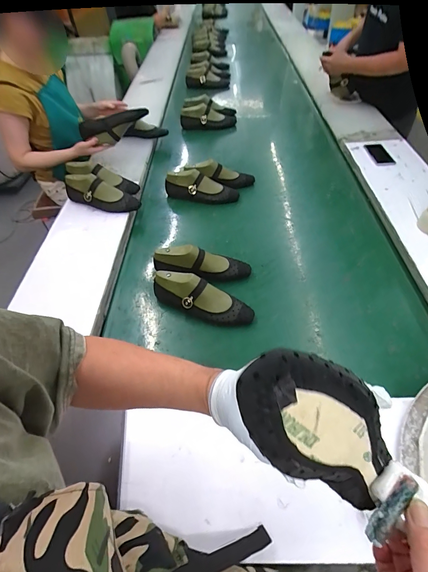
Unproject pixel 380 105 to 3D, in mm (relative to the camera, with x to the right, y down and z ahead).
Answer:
(810, -875, 1506)

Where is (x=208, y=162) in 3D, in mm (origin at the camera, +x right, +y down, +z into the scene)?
(-22, -479, 1207)

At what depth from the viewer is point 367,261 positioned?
3.058 feet

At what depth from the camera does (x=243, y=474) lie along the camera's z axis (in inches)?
21.32

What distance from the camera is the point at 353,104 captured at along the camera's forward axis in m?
1.616

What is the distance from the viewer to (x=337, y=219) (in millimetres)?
1088

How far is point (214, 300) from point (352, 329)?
0.361 meters

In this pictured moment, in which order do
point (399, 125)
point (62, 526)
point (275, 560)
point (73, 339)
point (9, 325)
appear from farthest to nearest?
point (399, 125)
point (275, 560)
point (73, 339)
point (9, 325)
point (62, 526)

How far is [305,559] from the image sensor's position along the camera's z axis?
1.520ft

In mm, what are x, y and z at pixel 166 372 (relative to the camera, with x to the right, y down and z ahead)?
(-57, 103, 372)

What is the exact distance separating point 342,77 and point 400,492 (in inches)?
70.70

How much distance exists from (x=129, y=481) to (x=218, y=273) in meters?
0.546

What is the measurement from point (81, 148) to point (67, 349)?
1.247 metres

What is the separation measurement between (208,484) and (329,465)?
383 mm

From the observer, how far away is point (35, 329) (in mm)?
329

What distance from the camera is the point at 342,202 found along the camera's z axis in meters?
1.130

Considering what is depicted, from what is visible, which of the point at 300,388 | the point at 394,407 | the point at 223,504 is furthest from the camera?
the point at 394,407

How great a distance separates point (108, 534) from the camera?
25.8 centimetres

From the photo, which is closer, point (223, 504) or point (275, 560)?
point (275, 560)

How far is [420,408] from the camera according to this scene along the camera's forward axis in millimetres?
584

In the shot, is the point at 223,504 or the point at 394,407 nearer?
the point at 223,504

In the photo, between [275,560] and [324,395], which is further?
[275,560]

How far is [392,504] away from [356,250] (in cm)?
80.6
